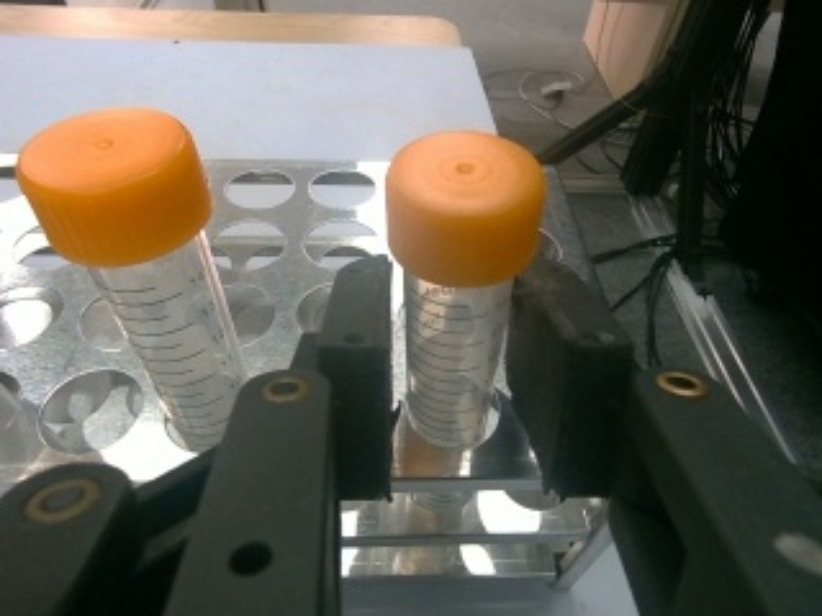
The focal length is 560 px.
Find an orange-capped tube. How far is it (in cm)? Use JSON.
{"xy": [466, 186], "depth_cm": 6.5}
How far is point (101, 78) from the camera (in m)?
0.33
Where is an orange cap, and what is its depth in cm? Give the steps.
Position in the image: (109, 168)
Opposite edges: (37, 213), (198, 159)
Size in the image = sqrt((198 - 37)**2 + (213 - 159)**2) = 170 px
Actual size ~ 2.0 cm
Depth = focal length * actual size / size in the image = 560 * 2.0 / 170 = 6.6 cm
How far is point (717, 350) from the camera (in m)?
1.10
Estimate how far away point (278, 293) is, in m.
0.13
